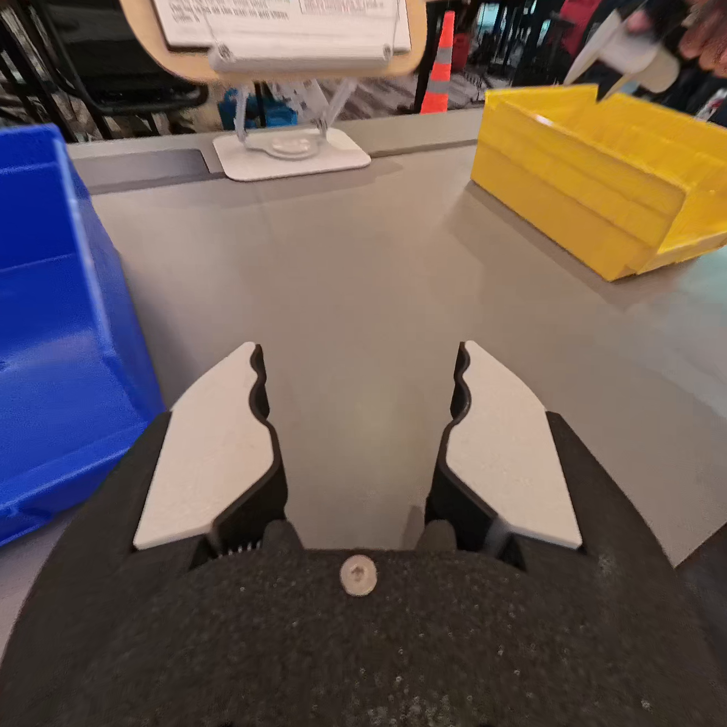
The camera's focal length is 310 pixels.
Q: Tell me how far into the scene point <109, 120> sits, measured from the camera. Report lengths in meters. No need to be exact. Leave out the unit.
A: 2.07
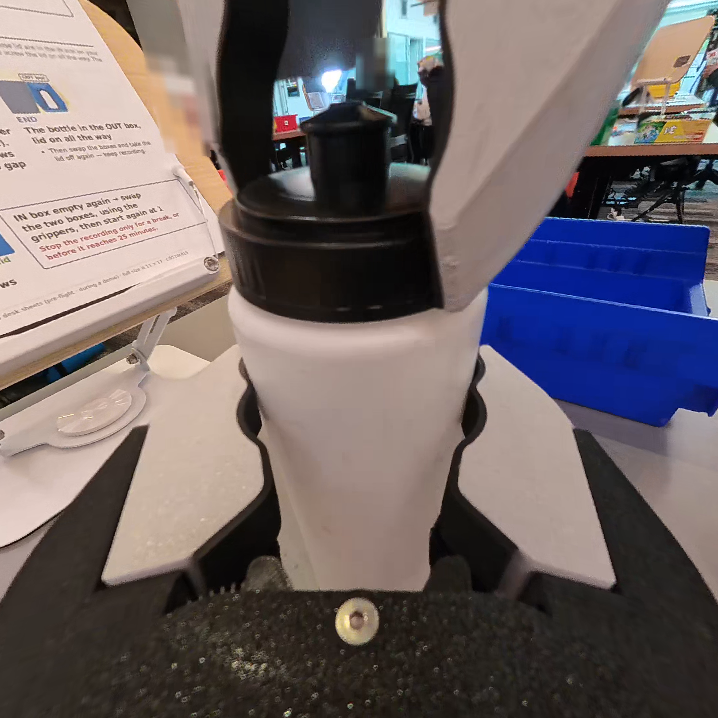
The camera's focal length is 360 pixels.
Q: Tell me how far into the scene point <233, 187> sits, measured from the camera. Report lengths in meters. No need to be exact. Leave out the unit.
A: 0.10
